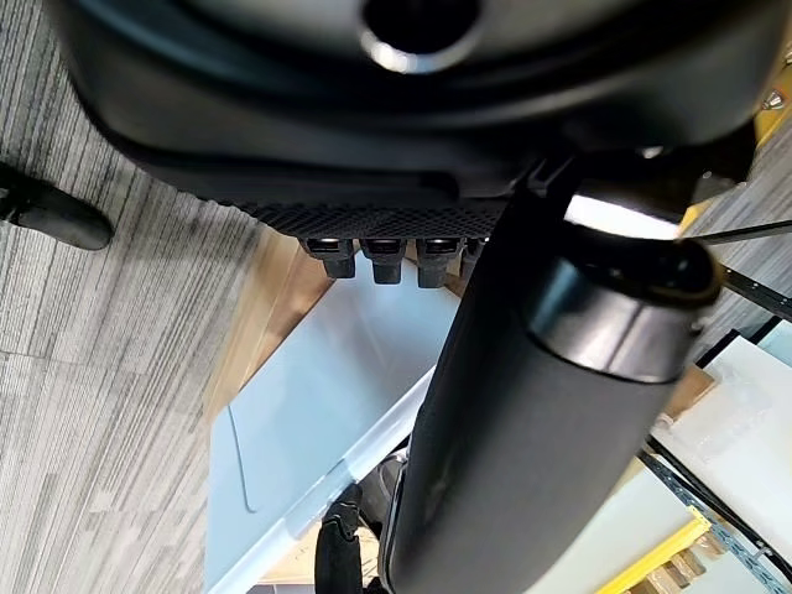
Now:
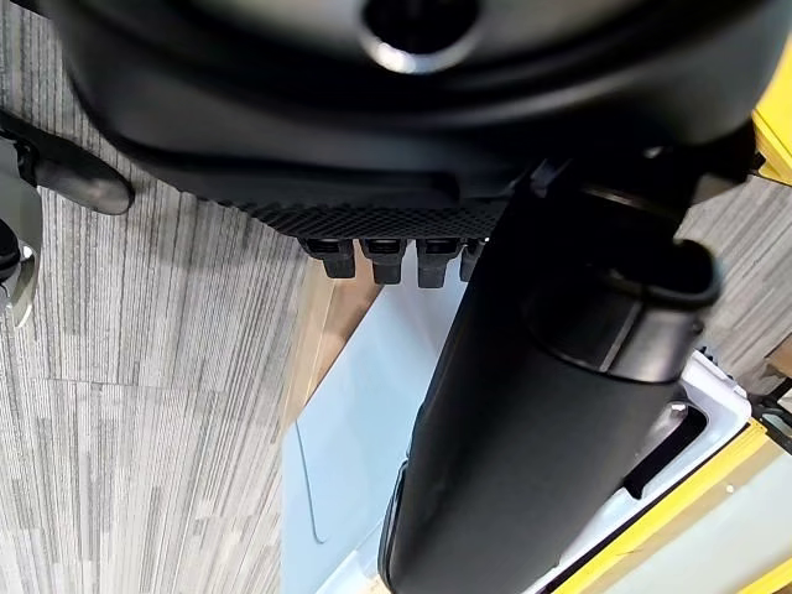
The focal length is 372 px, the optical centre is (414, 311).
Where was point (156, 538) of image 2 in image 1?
[42, 532]
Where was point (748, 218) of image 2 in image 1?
hidden
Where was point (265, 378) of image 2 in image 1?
[193, 364]
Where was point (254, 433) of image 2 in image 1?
[171, 421]
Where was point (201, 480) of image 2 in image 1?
[103, 469]
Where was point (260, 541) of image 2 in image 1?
[160, 540]
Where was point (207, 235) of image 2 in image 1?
[155, 214]
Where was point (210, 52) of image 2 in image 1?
on the gripper
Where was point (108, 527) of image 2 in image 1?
out of view
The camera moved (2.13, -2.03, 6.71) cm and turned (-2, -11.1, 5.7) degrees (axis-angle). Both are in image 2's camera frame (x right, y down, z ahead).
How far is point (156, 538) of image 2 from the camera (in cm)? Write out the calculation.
Match in image 1: (42, 532)
Lens distortion: too large to triangulate
Depth by eye ≈ 90.5 cm
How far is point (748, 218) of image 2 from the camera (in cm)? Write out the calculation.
Match in image 1: hidden, so can't triangulate
Depth by eye ≈ 92.5 cm
